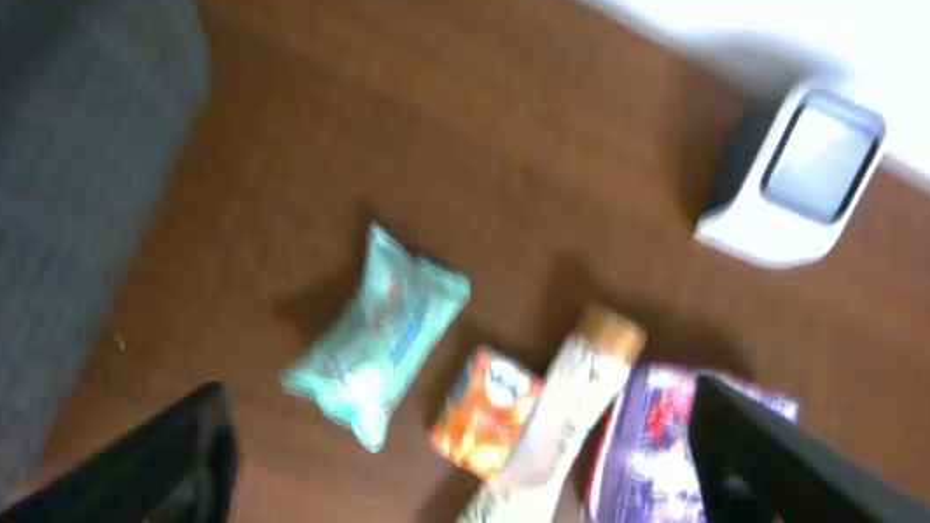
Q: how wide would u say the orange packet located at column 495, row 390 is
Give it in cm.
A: 5.4 cm
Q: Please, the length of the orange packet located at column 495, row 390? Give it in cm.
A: 7.9 cm
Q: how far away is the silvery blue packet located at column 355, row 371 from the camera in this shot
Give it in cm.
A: 36.1 cm
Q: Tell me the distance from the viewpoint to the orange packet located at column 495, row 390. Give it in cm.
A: 39.4 cm
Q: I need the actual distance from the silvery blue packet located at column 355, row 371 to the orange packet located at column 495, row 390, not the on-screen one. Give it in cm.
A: 9.9 cm
